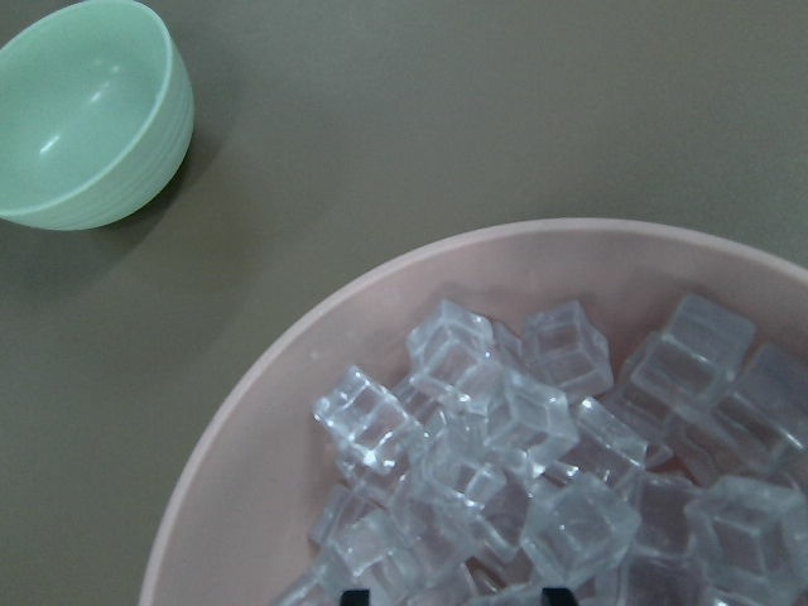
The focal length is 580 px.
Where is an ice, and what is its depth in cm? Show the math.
Position in the image: (564, 350)
Edge pixels: (549, 309), (582, 395)
Size in the image = sqrt((582 - 549)^2 + (395 - 309)^2) = 92 px
Real size: about 2.7 cm
Distance = focal length * real size / size in the image = 580 * 2.7 / 92 = 17.0 cm
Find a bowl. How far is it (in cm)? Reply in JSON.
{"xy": [96, 100], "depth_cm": 34.8}
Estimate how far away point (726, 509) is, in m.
0.15
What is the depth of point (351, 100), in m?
0.32
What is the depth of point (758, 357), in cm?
14.7
